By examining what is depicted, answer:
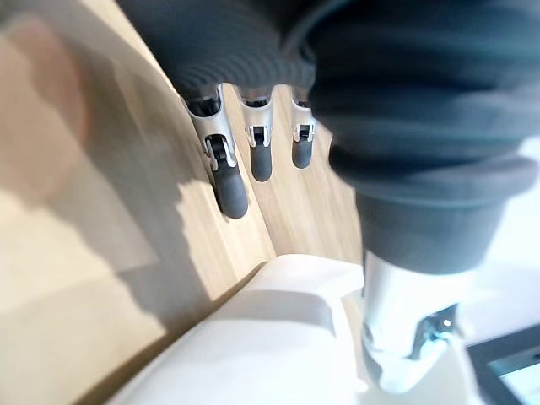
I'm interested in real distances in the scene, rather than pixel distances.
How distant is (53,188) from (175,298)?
1.41 inches

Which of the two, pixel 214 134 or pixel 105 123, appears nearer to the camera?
pixel 105 123

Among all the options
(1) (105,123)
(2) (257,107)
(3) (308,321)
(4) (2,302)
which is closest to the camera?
(4) (2,302)

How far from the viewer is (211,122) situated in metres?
0.086

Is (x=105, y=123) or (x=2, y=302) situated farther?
(x=105, y=123)

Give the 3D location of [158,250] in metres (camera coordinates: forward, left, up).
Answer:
(0.062, 0.029, -0.010)

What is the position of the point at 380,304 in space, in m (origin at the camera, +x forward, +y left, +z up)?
(0.066, -0.027, -0.024)

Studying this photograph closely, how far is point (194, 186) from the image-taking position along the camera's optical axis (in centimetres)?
9.1

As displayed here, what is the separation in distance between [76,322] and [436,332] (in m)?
0.079

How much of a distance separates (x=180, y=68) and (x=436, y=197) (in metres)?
0.058

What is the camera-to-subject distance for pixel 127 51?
7.0 centimetres

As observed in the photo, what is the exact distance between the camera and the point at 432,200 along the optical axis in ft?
0.151

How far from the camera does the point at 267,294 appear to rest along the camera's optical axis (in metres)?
0.106

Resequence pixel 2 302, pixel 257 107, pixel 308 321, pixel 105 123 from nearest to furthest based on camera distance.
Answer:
pixel 2 302, pixel 105 123, pixel 308 321, pixel 257 107

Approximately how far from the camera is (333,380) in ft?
0.214

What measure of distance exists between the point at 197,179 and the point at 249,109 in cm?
4.2

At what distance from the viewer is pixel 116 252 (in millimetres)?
49

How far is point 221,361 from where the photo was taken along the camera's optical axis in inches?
2.41

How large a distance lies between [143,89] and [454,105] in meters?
0.076

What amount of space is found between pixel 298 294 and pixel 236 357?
1.65 inches

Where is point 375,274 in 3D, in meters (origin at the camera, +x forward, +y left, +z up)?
(0.065, -0.025, -0.016)

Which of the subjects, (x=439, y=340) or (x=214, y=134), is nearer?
(x=439, y=340)

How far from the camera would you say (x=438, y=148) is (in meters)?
0.040
